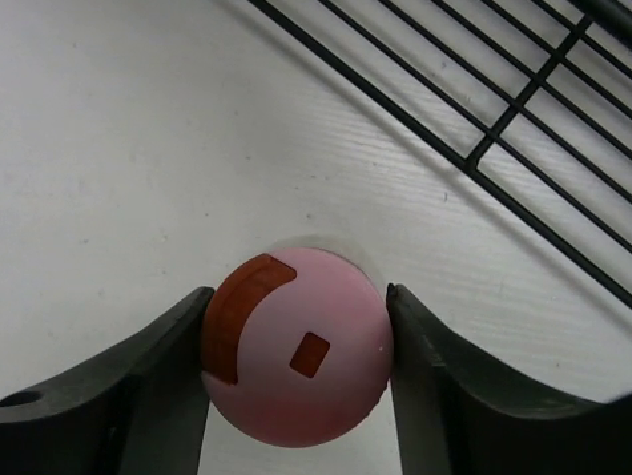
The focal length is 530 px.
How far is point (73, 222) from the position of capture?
0.234 meters

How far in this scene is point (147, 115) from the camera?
0.236 m

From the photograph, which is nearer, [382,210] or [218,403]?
[218,403]

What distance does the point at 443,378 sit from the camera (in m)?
0.088

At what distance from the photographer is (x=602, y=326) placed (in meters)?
0.226

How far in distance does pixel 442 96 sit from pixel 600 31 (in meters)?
0.079

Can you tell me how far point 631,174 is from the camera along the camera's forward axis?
22.9 centimetres

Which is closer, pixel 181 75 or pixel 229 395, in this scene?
pixel 229 395

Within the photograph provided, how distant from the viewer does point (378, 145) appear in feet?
0.764

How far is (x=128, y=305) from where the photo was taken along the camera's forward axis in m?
0.232

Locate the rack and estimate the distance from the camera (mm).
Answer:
(532, 67), 232 mm

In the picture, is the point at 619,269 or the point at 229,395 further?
the point at 619,269

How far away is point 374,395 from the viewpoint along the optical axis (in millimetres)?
124

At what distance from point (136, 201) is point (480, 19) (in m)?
0.175

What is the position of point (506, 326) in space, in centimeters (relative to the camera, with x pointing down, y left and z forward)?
(3.9, -8.3, 22.8)

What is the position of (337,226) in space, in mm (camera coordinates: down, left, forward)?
(-5, -9, 232)

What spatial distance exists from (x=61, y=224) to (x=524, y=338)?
210 mm

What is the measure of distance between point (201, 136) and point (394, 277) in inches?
4.17

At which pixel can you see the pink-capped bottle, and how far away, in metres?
(293, 353), 0.119 metres
